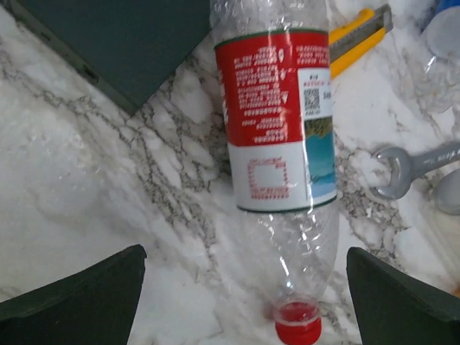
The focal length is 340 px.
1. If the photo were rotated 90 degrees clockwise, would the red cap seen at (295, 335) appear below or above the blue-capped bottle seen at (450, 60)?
above
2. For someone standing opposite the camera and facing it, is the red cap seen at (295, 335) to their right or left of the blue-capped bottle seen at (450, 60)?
right
